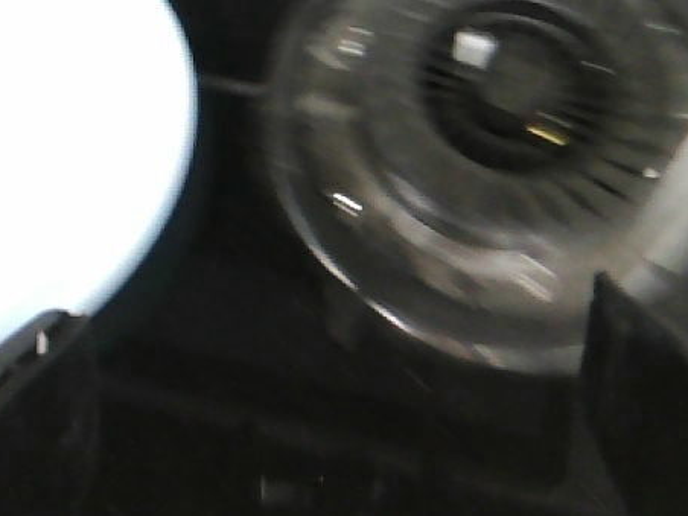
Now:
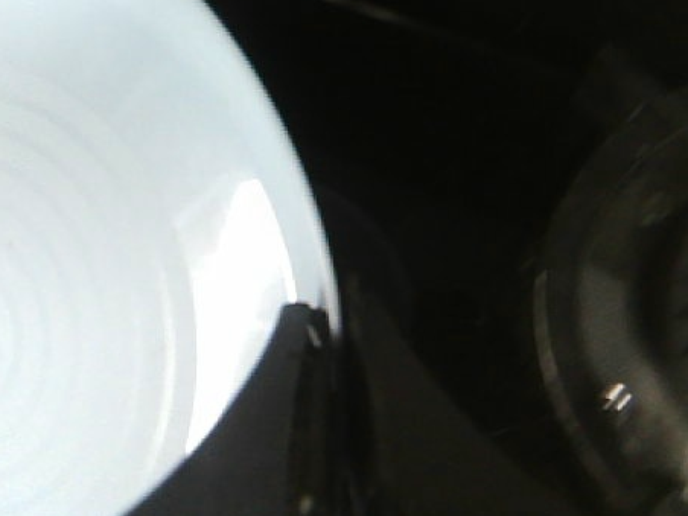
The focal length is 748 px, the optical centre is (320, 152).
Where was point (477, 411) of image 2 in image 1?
[215, 242]
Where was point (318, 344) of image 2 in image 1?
on the gripper
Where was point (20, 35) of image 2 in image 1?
out of view
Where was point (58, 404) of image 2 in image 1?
out of view
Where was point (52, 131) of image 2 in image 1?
out of view
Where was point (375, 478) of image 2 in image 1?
on the gripper
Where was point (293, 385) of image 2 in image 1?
on the gripper
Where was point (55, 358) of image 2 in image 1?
out of view
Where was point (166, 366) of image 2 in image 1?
out of view
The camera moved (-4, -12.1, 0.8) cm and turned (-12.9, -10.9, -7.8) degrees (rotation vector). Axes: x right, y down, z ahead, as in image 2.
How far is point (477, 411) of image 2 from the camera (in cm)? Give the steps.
Match in image 1: (215, 242)
Lens distortion: small
Without the rotation = (215, 242) rotated by (12.9, 10.9, 7.8) degrees = (359, 68)
Disparity in y = 68 - 411 = -343 px
Pixels from centre = 68 - 152 = -84 px
Depth = (focal length × move down - pixels from centre × move ahead) / disparity = (748 × (-12.1) - (-84) × 0.8) / (-343) = (-9050.8 - (-67.2)) / (-343) = -8983.6 / (-343) = 26.2 cm
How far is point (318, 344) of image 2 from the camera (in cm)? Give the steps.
Match in image 1: it moves with the camera, so can't triangulate
Estimated depth ≈ 9.5 cm
